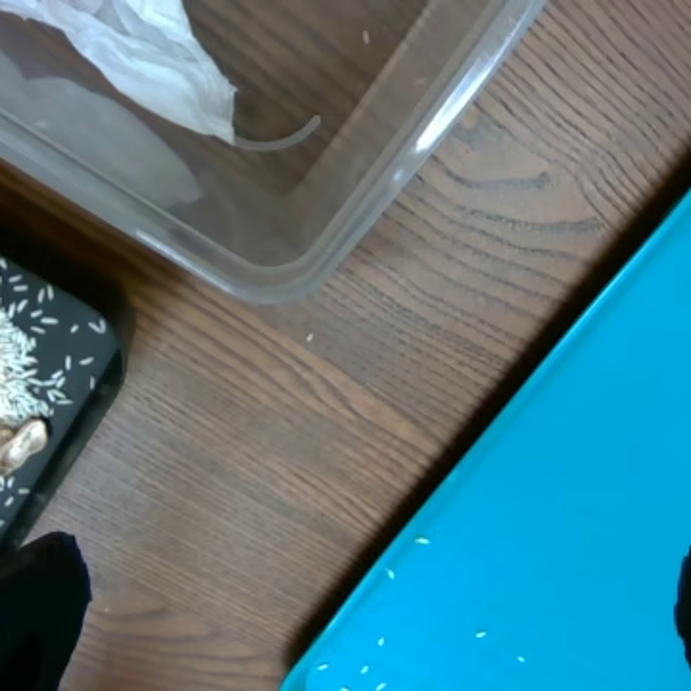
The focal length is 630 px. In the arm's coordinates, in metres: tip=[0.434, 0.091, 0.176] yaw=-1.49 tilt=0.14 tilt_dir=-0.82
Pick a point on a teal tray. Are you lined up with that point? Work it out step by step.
Teal tray: at (674, 440)
Spot straight below the gripper: (335, 272)
Gap right in the image ~ 0.165 m
Gap up in the image ~ -0.087 m
Image right, in the arm's axes = (cos(yaw), sin(yaw)) = (cos(-1.49), sin(-1.49)) = (0.081, -0.997)
Image up, in the arm's axes = (-sin(yaw), cos(yaw)) = (0.997, 0.081)
Move = gap right * image right + gap up * image up = 0.165 * (0.081, -0.997) + (-0.087) * (0.997, 0.081) = (-0.073, -0.172) m
Goal = tip + move = (0.434, 0.091) + (-0.073, -0.172) = (0.361, -0.081) m
Distance to move = sqrt((-0.073)**2 + (-0.172)**2) = 0.187 m
Lined up (within 0.02 m)? 0.187 >= 0.02, so no
